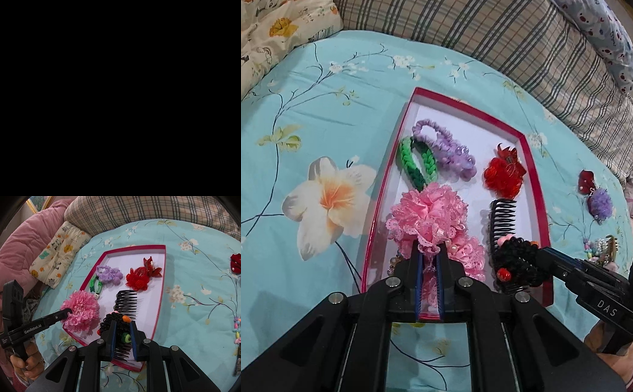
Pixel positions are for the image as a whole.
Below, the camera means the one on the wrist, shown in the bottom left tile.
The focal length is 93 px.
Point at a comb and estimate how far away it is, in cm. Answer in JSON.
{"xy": [126, 301], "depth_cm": 18.4}
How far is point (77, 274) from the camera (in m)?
0.368
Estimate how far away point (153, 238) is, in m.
0.255
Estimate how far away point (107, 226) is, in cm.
39.9
